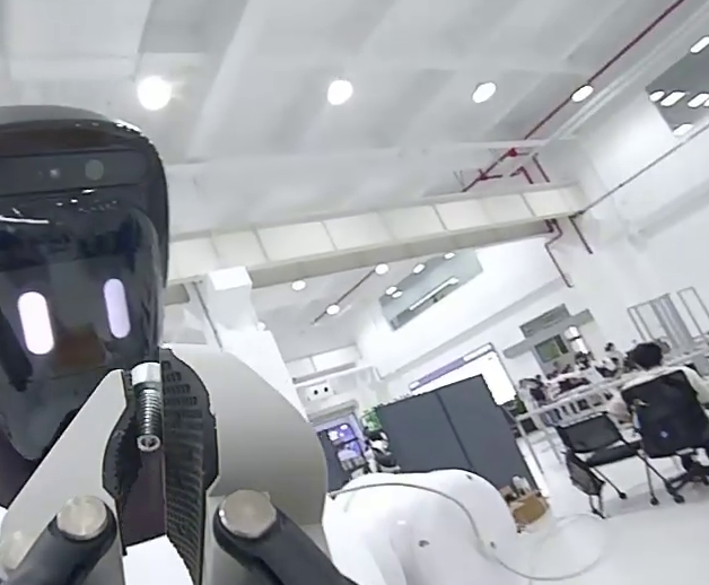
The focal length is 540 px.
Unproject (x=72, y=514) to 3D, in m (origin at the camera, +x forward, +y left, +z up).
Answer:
(0.073, 0.044, -0.034)

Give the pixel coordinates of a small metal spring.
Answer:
[147,409]

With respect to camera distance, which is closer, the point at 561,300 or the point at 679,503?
the point at 679,503

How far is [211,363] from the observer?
0.109m

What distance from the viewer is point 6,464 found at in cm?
30.1

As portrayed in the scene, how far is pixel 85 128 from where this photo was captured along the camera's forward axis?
0.293 m

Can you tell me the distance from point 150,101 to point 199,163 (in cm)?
86.6

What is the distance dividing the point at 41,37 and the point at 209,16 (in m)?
1.163

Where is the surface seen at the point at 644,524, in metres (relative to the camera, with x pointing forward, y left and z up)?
(3.382, -1.642, -1.326)

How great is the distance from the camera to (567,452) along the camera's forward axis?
3817mm

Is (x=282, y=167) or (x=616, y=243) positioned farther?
(x=616, y=243)

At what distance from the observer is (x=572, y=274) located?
7364 mm

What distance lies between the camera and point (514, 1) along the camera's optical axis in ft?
17.566

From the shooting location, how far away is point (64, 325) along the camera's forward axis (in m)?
0.301

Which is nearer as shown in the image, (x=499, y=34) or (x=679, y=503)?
(x=679, y=503)

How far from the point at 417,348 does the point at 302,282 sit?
154.7 cm

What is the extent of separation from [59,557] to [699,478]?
428.3cm

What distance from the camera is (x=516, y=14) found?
5.540m
